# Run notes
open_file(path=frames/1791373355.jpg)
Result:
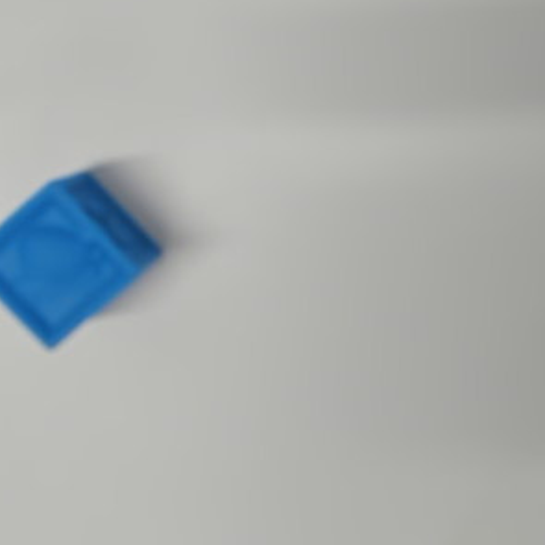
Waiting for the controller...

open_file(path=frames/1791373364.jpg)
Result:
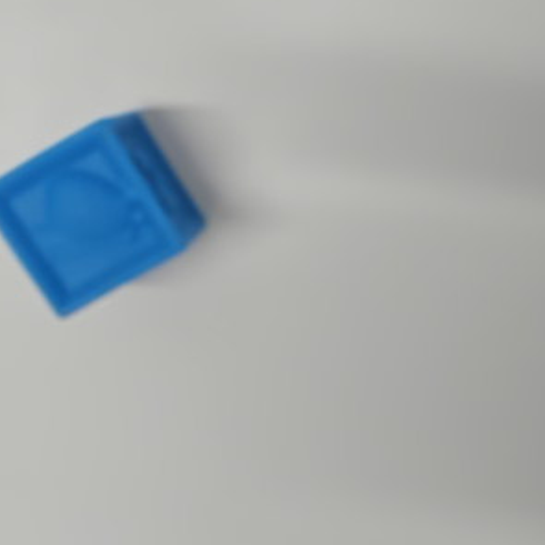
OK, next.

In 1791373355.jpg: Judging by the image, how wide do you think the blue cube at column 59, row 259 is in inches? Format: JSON {"result_in": 2.8}
